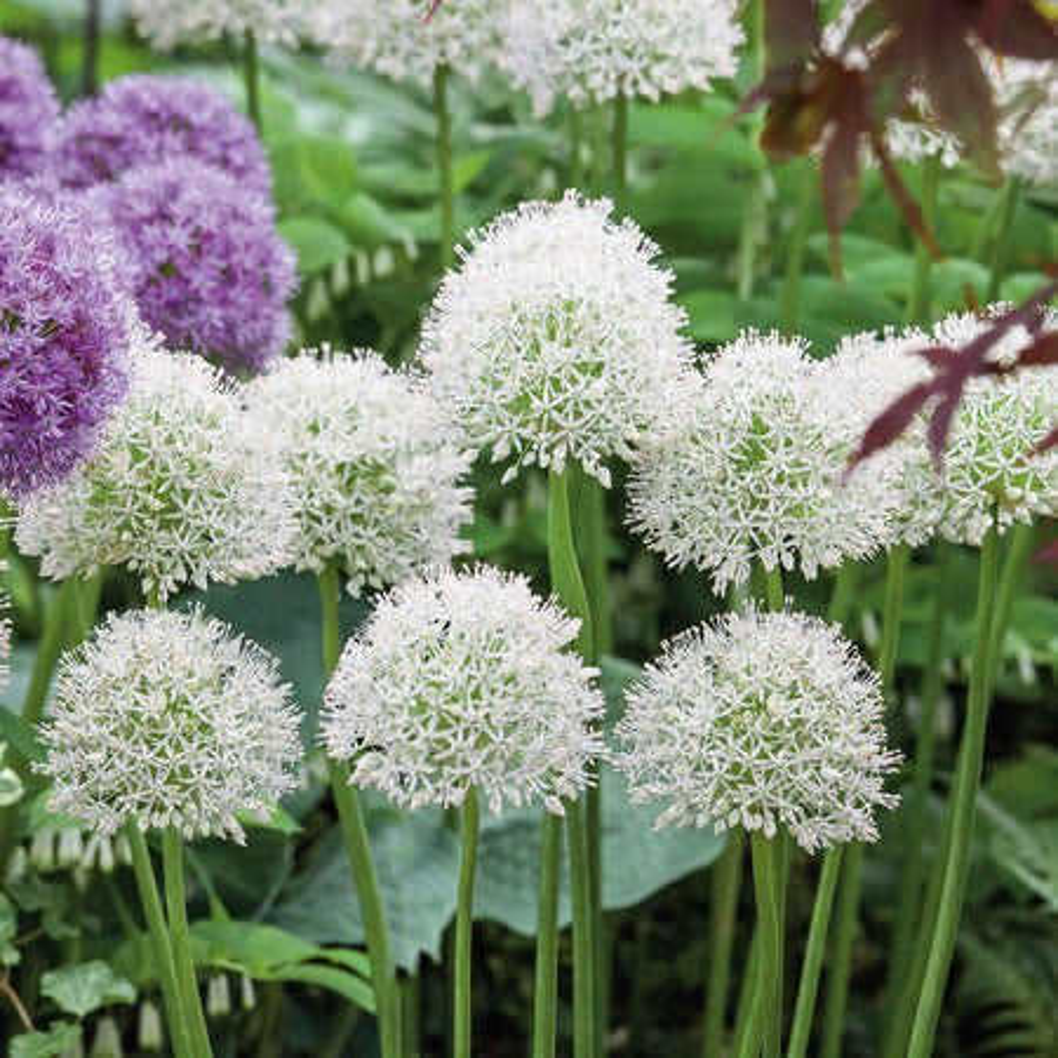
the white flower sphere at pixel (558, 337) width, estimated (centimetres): 7.9
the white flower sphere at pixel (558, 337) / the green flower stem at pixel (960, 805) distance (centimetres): 18.6
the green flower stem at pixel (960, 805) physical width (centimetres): 0.7
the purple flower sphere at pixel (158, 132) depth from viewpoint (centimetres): 101.6
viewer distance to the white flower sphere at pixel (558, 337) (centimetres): 75.0
